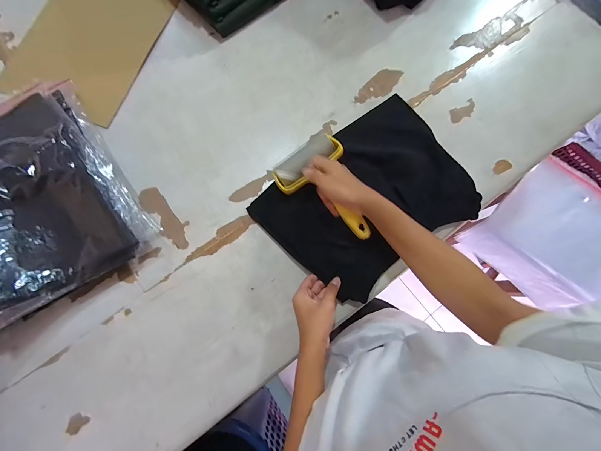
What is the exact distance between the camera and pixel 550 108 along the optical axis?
507mm

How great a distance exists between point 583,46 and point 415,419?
727 mm

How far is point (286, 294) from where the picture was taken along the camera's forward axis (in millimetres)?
427

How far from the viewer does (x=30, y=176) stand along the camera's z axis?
0.40 m

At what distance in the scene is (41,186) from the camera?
39.5 centimetres

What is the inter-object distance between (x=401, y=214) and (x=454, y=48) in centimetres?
41.6

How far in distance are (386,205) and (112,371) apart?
47.3cm

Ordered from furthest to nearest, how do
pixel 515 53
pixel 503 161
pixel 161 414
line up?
pixel 515 53
pixel 503 161
pixel 161 414

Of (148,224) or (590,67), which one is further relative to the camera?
(590,67)

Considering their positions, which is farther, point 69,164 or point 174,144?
point 174,144

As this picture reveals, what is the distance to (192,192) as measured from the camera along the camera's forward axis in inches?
18.45

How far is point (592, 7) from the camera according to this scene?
1087mm

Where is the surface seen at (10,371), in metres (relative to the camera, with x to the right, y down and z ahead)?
(-0.439, 0.222, 0.410)

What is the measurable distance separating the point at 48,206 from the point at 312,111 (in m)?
0.45

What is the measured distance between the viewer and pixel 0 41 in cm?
56.9

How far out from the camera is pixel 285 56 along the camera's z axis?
535 mm

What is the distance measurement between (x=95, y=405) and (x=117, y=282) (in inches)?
7.07

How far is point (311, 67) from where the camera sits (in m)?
0.53

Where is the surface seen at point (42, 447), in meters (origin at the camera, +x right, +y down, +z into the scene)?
(-0.368, 0.316, 0.386)

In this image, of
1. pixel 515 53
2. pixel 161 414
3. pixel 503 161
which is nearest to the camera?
pixel 161 414

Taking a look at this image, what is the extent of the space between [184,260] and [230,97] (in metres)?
0.32

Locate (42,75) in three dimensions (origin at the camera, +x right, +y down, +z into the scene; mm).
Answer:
(-499, -290, 523)

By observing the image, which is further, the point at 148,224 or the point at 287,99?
the point at 287,99
